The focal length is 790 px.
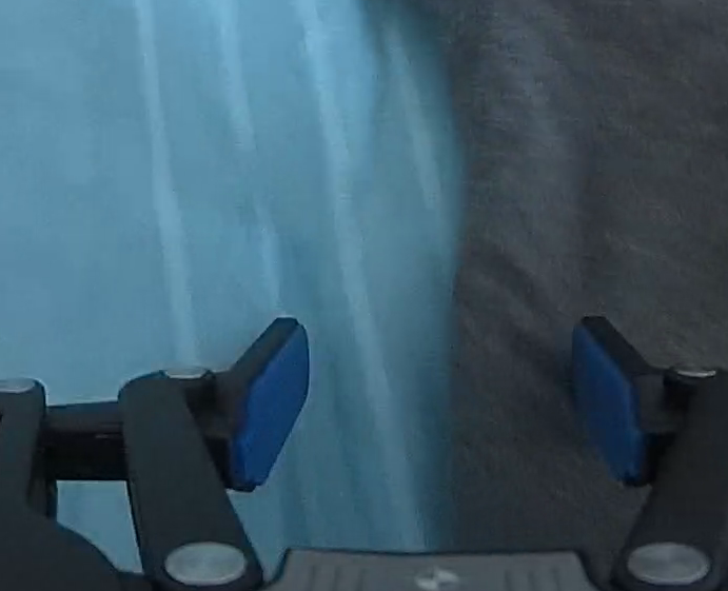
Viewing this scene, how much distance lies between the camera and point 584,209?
184 mm

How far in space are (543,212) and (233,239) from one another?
0.245 ft

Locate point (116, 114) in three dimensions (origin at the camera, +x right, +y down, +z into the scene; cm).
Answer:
(-6.7, -4.7, 20.0)

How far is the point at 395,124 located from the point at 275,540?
11.1cm

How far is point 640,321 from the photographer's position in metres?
0.170

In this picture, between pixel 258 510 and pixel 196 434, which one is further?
pixel 258 510

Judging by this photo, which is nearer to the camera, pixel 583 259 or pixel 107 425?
pixel 107 425

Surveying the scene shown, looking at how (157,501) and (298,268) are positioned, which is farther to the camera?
(298,268)

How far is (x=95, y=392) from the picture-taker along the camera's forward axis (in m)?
0.175

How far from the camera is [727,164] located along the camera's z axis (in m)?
0.188

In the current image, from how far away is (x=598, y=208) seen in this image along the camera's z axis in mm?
184

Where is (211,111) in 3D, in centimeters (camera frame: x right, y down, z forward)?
(-4.1, -4.8, 20.3)

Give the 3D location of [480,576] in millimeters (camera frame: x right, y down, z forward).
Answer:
(10, 26, 67)

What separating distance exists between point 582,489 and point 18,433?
107 mm

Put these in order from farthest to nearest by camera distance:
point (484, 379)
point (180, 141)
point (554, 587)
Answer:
point (180, 141)
point (484, 379)
point (554, 587)

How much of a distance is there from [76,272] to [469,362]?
0.096 m

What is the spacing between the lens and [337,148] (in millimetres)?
202

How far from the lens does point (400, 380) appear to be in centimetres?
18.2

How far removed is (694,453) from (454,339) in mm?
92

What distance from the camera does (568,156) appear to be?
7.35 inches

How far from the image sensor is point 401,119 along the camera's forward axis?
0.207 m

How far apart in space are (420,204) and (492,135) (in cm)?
2.6

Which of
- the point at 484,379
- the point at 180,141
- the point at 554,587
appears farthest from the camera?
the point at 180,141
